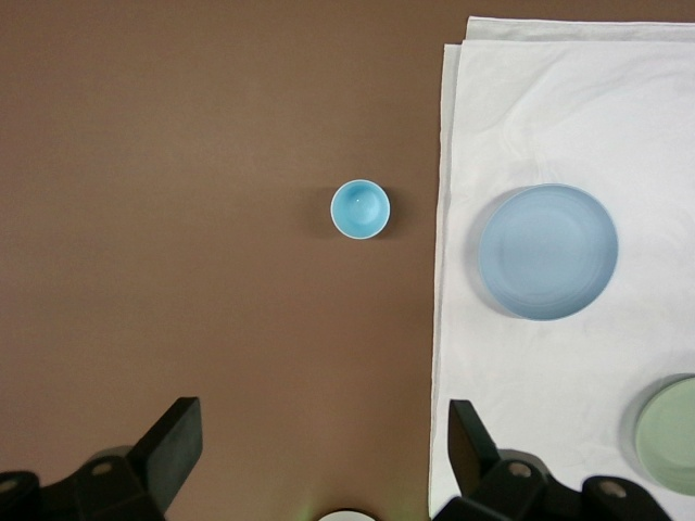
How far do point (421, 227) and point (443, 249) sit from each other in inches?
1.80

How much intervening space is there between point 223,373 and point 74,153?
40.6cm

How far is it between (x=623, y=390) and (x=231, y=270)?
0.632m

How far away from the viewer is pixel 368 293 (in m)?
0.642

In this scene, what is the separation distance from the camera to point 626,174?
59.2 cm

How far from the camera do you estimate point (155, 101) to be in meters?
0.611

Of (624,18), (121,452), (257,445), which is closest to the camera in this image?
(121,452)

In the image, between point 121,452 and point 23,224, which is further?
point 23,224

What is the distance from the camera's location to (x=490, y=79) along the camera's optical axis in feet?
1.906

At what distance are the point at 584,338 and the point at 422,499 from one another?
0.369 meters

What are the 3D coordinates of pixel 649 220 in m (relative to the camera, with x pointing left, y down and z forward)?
(-0.431, -0.064, 0.601)

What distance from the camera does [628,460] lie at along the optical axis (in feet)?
2.171

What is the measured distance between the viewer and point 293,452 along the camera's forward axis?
2.267 ft

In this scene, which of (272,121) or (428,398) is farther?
(428,398)

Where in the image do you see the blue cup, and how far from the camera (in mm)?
(361,210), 608 mm

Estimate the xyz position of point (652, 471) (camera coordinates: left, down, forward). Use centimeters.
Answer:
(-46.7, 32.0, 64.8)

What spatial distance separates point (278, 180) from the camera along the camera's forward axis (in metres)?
0.622

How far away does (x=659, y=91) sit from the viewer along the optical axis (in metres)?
0.571
